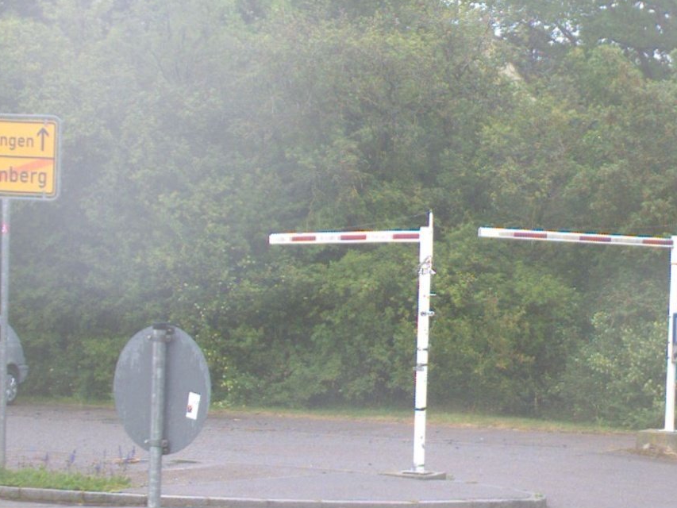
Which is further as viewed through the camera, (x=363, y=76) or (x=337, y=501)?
(x=363, y=76)

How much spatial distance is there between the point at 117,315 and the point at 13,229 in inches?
89.7

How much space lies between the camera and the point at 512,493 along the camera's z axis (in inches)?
926

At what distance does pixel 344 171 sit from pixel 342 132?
0.61 metres

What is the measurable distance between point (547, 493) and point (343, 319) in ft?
57.3

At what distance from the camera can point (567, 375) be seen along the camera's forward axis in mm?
41322

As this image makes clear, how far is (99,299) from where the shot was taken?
140 feet

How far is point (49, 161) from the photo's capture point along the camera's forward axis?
22.2 metres

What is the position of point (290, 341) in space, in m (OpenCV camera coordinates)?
(-0.72, 1.33, 41.56)

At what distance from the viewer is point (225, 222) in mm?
41521

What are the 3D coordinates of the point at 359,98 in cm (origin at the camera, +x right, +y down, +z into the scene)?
(33, -238, 4199)

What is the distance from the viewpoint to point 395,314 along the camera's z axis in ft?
133

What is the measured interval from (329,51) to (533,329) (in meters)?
5.39

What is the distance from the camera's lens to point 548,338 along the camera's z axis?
41400 millimetres

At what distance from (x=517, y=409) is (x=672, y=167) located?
4985 millimetres

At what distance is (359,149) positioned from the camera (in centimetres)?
4143

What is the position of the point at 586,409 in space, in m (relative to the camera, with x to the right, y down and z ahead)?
(3.55, 2.22, 38.81)

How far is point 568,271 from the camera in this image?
133ft

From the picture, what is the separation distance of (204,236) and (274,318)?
1627 millimetres
